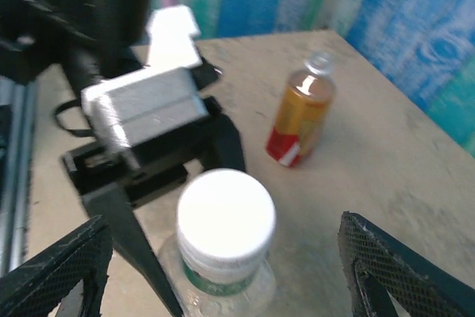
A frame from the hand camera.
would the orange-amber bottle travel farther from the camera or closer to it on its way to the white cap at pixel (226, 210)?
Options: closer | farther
closer

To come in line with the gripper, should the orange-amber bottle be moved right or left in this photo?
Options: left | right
left

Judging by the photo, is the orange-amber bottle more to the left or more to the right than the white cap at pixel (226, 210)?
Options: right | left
right

